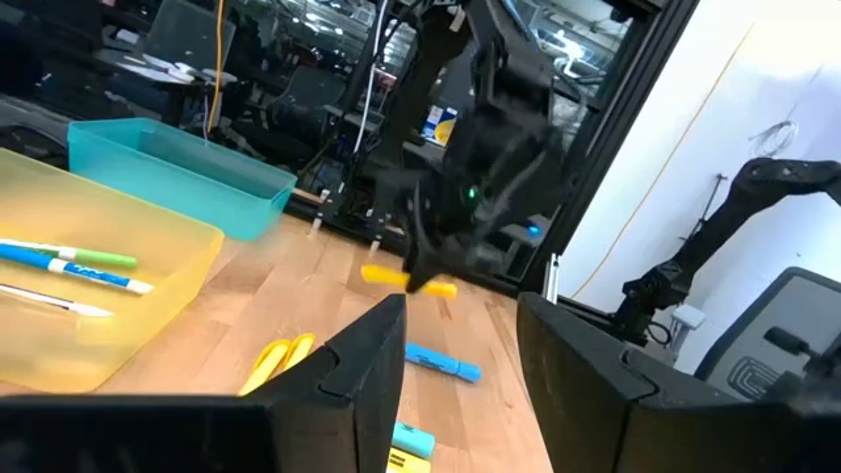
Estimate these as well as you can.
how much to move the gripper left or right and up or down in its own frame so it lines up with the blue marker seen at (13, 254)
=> left: 0.350 meters, down: 0.074 meters
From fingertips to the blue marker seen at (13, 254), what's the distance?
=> 0.423 meters
